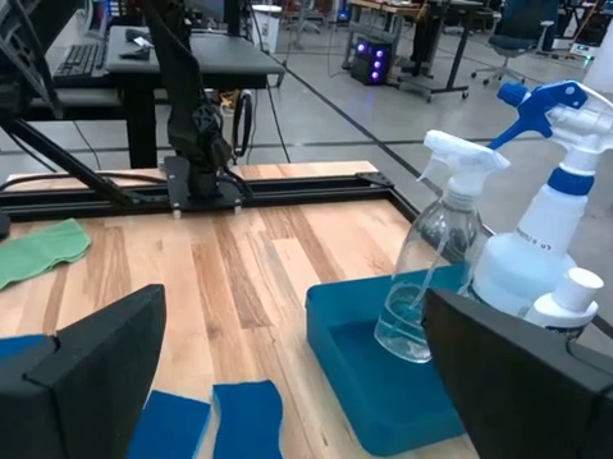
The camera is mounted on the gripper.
After exchanging the two side halves of this picture, would the left half contain the spray bottle at [526, 262]? Format: JSON

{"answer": "yes"}

If you index the photo as a matrix with rows counted from the top, does the blue sponge at [250, 403] sit in a later row than the spray bottle at [526, 262]? Format: JSON

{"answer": "yes"}

In a mirror-image copy of the picture, is the spray bottle at [526, 262] farther right than the blue sponge at [250, 403]? Format: JSON

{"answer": "no"}

